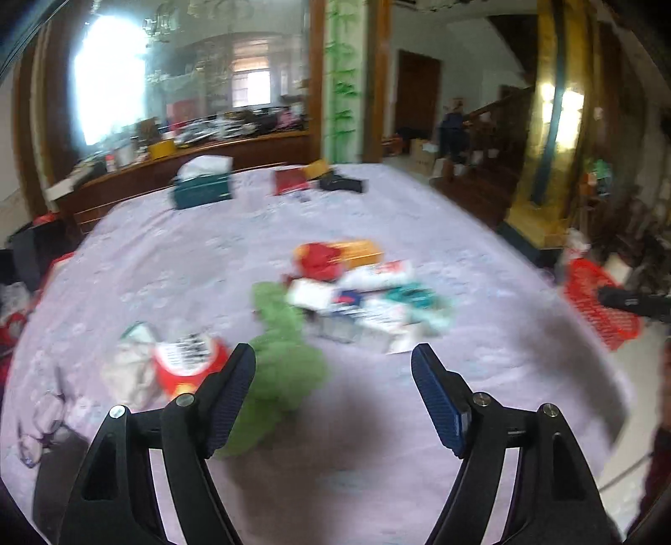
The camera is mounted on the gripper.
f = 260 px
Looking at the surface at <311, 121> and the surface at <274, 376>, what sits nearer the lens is the surface at <274, 376>.
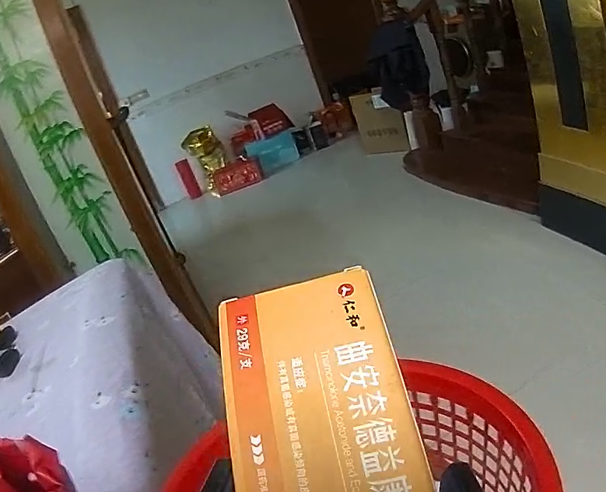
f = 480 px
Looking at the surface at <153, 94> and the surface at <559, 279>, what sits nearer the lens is the surface at <559, 279>.
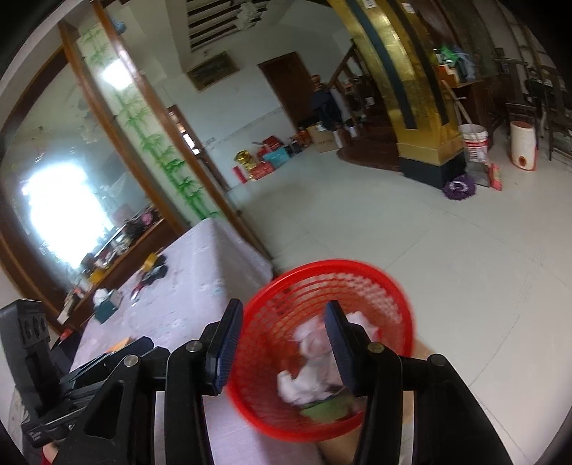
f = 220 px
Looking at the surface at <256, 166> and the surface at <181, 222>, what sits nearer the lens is the surface at <181, 222>.
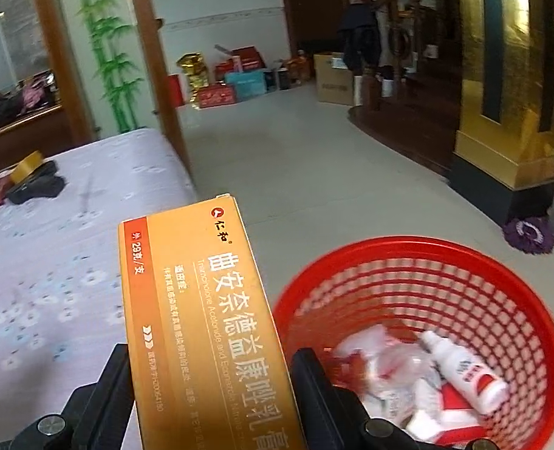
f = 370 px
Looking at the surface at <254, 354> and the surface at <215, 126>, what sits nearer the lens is the surface at <254, 354>.
